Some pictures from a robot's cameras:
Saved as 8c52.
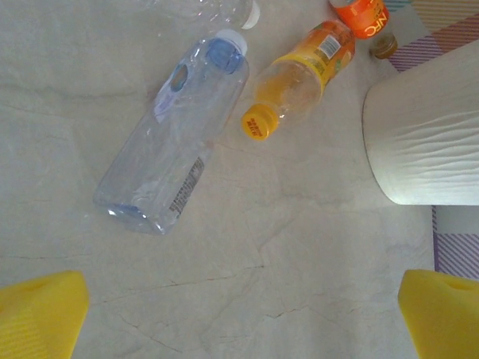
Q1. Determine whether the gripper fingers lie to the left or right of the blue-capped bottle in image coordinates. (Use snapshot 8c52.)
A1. right

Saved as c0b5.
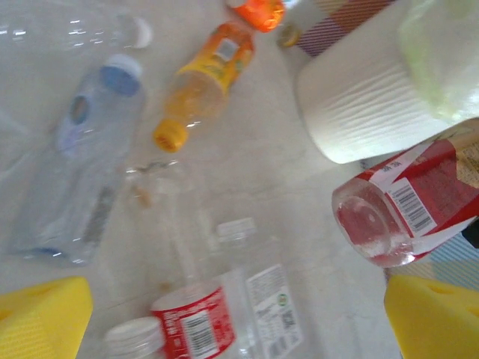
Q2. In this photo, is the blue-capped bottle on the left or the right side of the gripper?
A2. left

